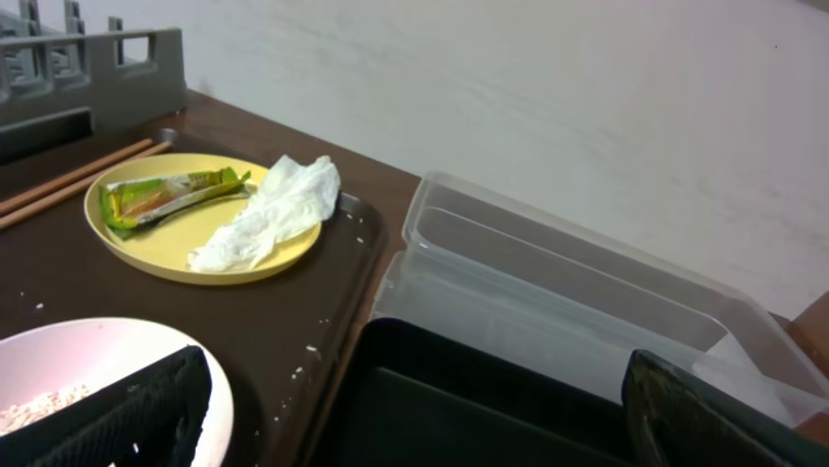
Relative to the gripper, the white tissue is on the left.
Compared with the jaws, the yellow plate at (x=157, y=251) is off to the left.
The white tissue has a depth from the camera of forty centimetres.
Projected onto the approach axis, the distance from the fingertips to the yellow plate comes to twenty-one centimetres.
